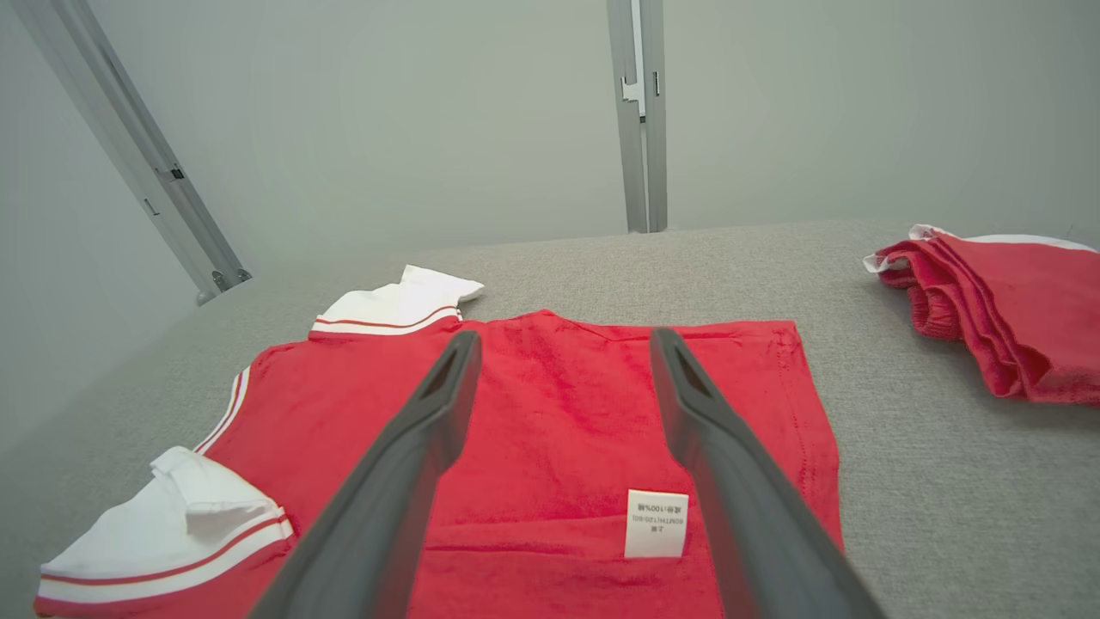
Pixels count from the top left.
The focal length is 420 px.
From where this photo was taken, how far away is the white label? 7.3 inches
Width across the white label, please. 1.0 inches
